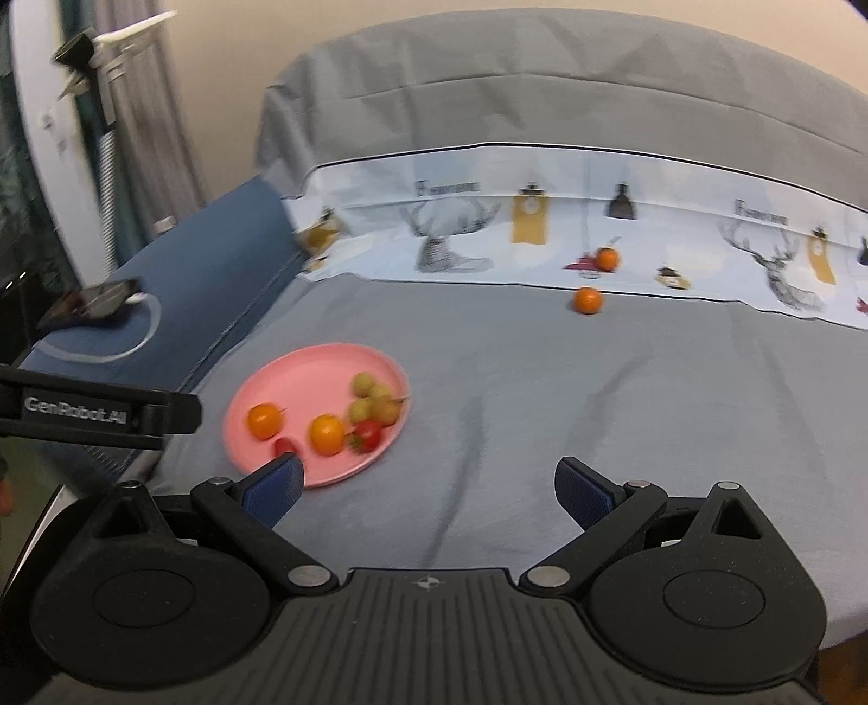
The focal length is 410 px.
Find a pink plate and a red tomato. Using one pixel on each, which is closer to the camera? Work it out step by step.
Pink plate: pixel (308, 383), depth ≈ 45.6 cm
Red tomato: pixel (366, 439), depth ≈ 37.0 cm
Comparison: 37.0 < 45.6
Answer: red tomato
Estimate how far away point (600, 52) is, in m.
0.492
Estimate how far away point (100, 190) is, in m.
0.697
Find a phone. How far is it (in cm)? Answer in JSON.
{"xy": [101, 304], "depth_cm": 34.7}
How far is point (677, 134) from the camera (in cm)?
52.8
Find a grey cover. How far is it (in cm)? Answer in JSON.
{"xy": [537, 77], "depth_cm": 53.3}
